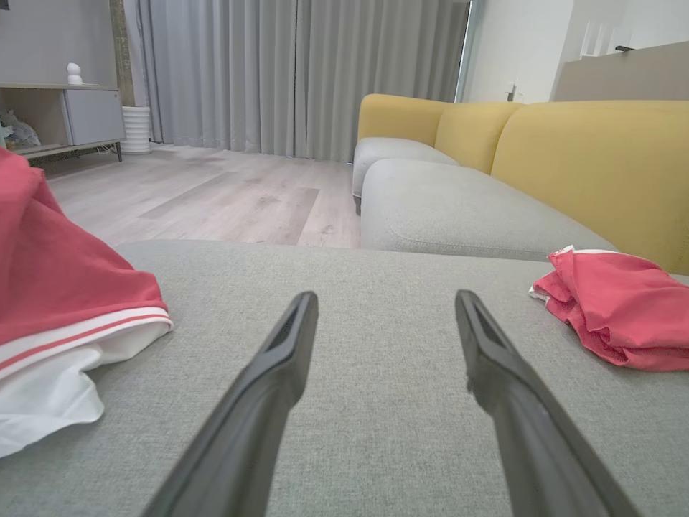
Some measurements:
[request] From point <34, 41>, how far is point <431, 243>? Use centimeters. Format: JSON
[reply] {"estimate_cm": 293.4}
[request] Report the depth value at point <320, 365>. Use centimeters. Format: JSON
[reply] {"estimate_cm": 26.0}
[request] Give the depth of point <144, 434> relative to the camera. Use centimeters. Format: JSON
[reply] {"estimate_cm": 20.8}
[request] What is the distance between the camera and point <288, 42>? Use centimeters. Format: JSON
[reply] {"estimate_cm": 334.3}
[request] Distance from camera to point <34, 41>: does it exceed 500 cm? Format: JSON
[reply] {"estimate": false}
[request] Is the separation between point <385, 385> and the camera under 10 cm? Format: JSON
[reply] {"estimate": false}
